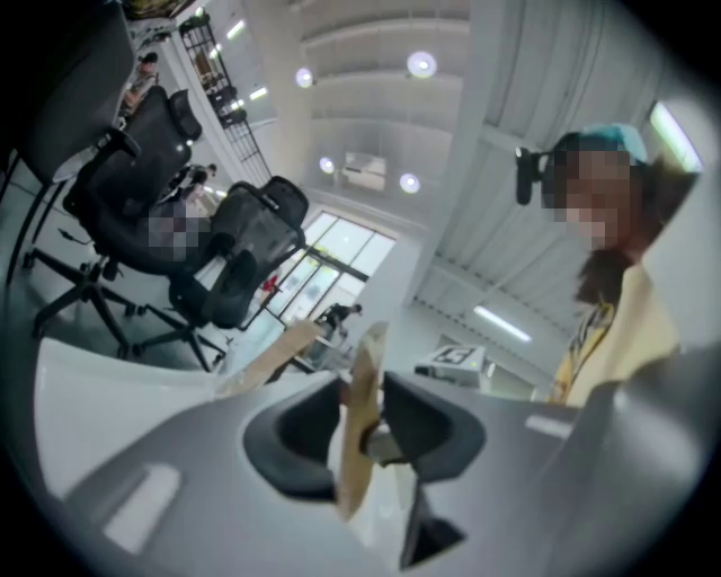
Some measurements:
How far back from the lens is the surface at <425, 178>, in meters? A rough figure will do.
4.1
Find the distance between the surface at <497, 168> and the surface at <425, 178>. I need it in meters. A rough figure will do.
3.6
Please determine how far apart the surface at <418, 213> and the surface at <314, 264> are. I need it in meters. A rough figure will do.
3.5
In this picture, how far from the camera is the surface at <314, 264>, in meters? A rough figure will do.
5.0
